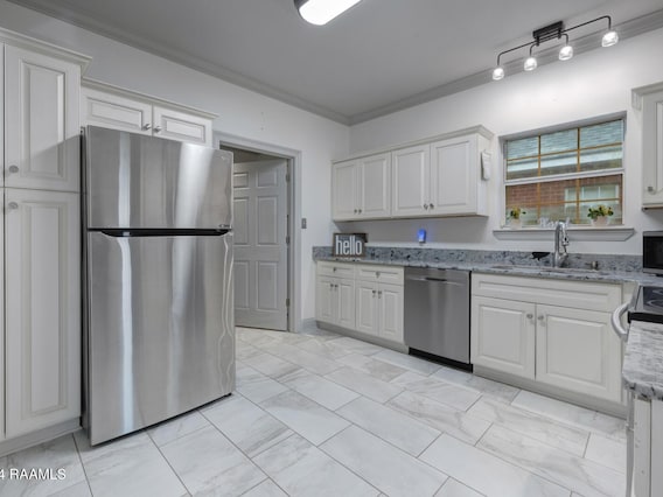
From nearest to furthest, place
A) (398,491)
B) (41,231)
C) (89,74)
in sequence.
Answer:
1. (398,491)
2. (41,231)
3. (89,74)

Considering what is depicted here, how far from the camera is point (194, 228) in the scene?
2.07 meters

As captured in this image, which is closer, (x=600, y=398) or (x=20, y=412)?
(x=20, y=412)

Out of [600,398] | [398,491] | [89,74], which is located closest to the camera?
[398,491]

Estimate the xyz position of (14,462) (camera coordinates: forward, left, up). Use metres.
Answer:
(1.64, 1.57, -1.06)

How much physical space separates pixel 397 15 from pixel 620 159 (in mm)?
2069

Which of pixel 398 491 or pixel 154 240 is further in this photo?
pixel 154 240

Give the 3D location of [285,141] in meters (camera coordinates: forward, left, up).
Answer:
(3.69, 0.51, 1.20)

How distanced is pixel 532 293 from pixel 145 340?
2.55 m

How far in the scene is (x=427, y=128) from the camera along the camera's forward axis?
11.8 ft

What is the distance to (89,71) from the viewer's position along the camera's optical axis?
243 centimetres

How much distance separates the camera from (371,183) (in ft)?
12.2

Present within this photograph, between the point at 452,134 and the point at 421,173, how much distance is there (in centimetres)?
45

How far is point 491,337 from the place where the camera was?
2.52 m

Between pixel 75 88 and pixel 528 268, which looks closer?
pixel 75 88

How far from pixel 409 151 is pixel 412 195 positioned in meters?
0.46

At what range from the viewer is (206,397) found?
2152mm

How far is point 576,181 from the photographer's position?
2792mm

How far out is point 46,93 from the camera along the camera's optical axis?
1.73m

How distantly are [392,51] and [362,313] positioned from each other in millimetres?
2456

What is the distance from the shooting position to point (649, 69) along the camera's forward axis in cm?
236

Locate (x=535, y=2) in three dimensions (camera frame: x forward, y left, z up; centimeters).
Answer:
(219, -137, 165)

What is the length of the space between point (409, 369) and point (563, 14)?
288 centimetres
